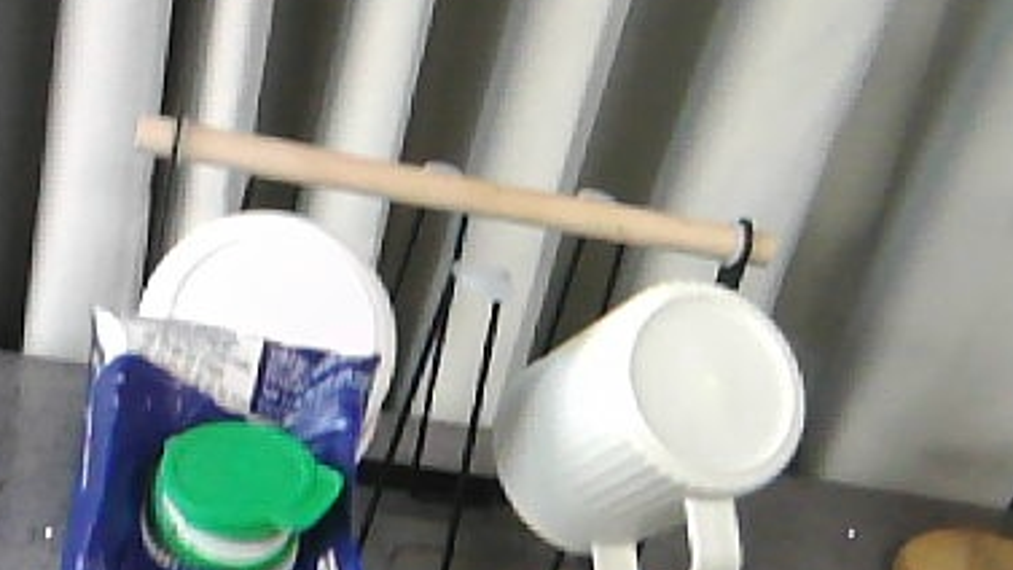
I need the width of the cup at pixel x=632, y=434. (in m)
0.113
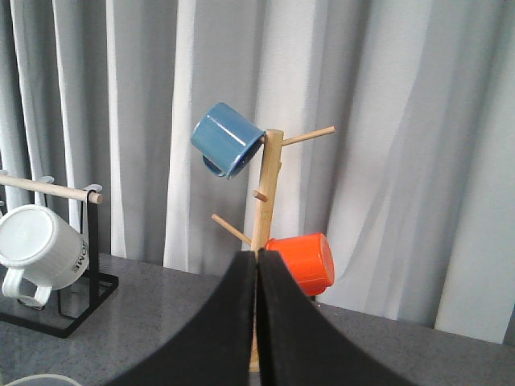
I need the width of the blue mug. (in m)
0.074
